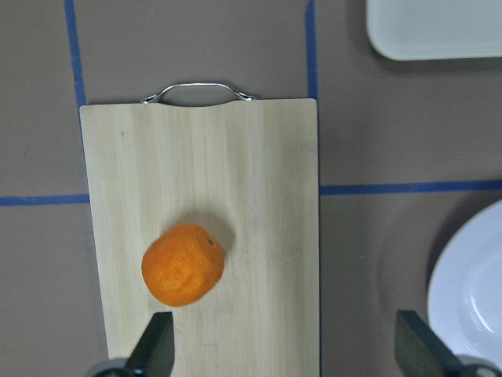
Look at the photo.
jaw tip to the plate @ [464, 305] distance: 32 centimeters.
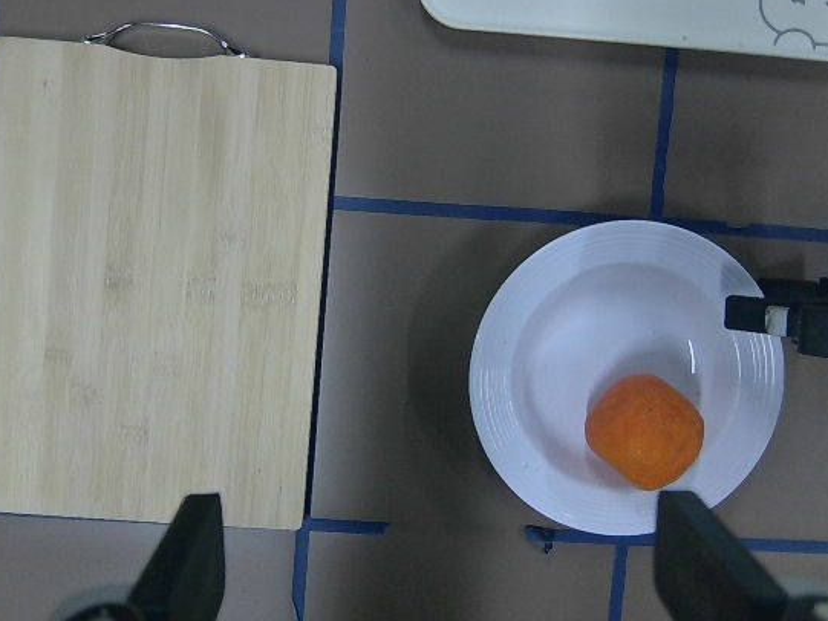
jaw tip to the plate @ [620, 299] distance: 39 centimeters.
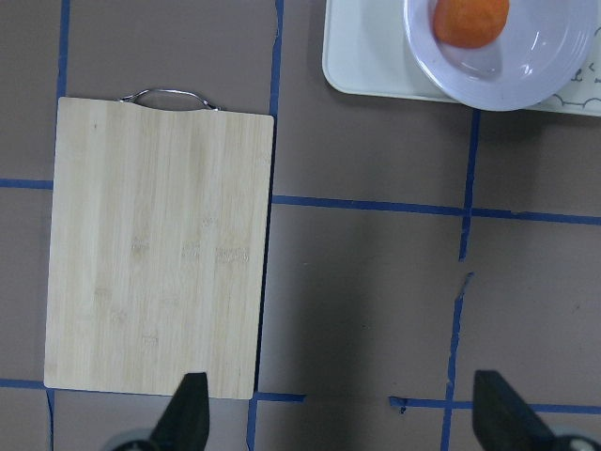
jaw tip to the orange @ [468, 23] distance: 43 centimeters.
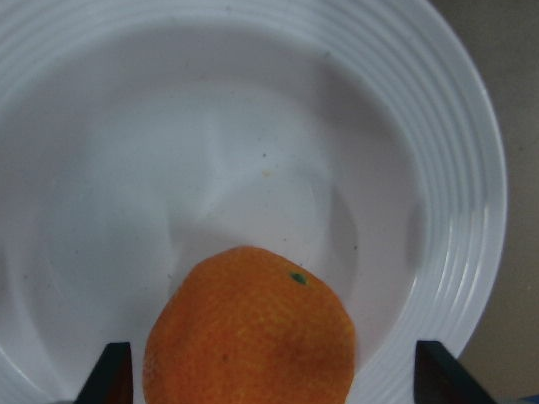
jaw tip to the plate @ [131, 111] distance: 10 centimeters.
